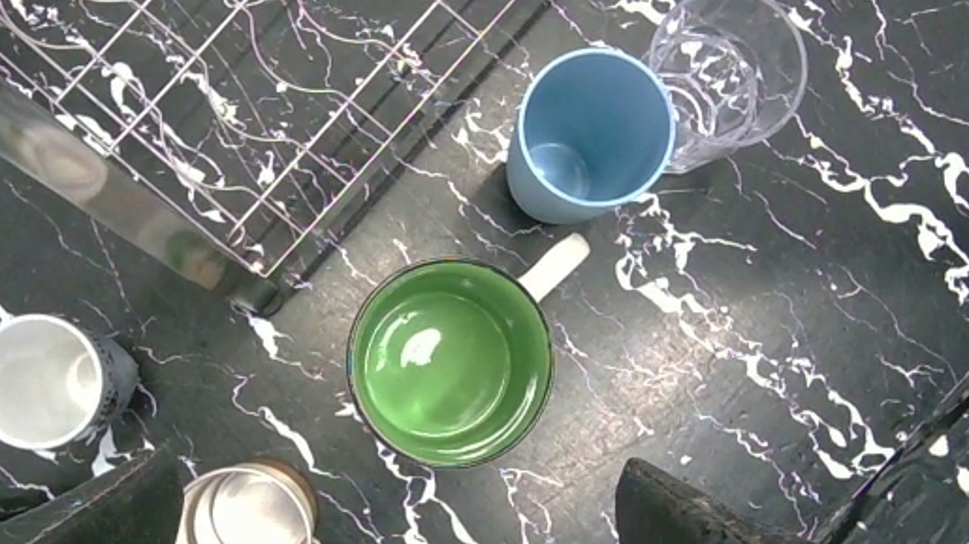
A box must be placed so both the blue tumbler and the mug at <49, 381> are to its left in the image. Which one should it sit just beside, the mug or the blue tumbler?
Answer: the blue tumbler
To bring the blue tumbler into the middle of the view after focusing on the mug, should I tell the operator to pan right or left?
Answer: right
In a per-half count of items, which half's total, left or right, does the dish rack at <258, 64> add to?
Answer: left
